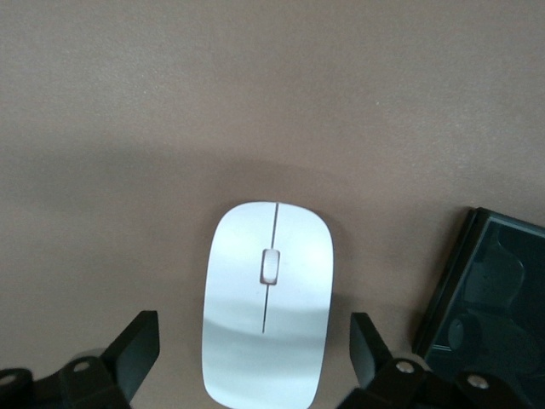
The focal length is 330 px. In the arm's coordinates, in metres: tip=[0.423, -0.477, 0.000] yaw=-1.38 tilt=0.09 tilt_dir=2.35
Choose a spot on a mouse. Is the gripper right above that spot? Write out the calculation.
Mouse: at (268, 308)
Where the gripper would land: (254, 333)
Offset right in the image ≈ 0.010 m
Offset up in the image ≈ 0.022 m
Image right, in the arm's axes = (cos(yaw), sin(yaw)) = (cos(-1.38), sin(-1.38)) = (0.190, -0.982)
Image up, in the arm's axes = (-sin(yaw), cos(yaw)) = (0.982, 0.190)
Move = offset right × image right + offset up × image up = 0.010 × (0.190, -0.982) + 0.022 × (0.982, 0.190) = (0.024, -0.006) m
New position = tip + move = (0.423, -0.477) + (0.024, -0.006) = (0.447, -0.483) m
Length of the move = √(0.024² + (-0.006)²) = 0.025 m
Lined up (within 0.02 m)? 0.025 ≥ 0.02, so no
